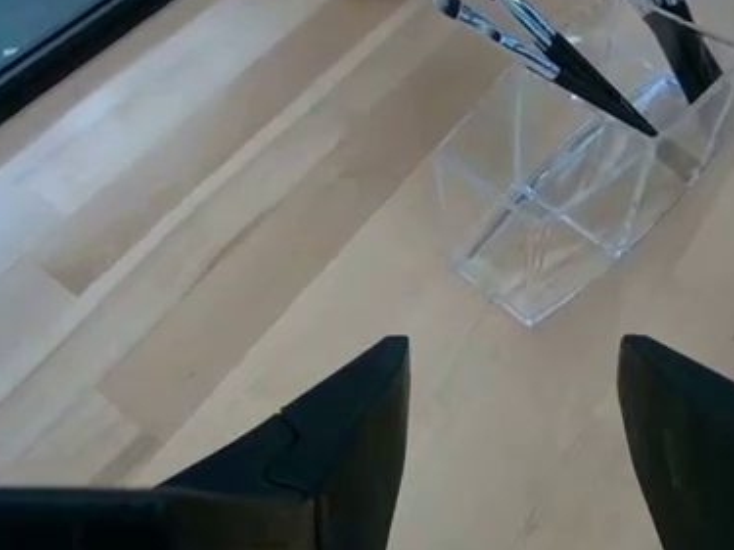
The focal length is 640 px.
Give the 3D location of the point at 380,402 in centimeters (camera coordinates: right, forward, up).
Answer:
(0.2, 8.1, -1.6)

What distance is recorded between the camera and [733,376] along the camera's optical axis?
0.251 metres

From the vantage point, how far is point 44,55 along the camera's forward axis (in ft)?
1.378

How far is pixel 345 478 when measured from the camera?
0.068 m

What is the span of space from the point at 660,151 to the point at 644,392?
27.1 cm

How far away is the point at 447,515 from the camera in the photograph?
0.800 ft

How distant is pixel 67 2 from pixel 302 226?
221.9cm

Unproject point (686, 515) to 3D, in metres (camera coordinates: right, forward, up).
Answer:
(0.037, 0.069, -0.028)

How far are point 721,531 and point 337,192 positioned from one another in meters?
0.294

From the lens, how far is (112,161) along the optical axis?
0.382m

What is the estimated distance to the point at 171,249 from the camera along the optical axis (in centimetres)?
33.9

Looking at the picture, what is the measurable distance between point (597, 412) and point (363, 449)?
0.207 meters

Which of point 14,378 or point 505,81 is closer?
point 14,378

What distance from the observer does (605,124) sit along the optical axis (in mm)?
334

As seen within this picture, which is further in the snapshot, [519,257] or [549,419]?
[519,257]

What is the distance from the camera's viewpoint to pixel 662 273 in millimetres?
282

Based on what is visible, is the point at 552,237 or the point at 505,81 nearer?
the point at 552,237
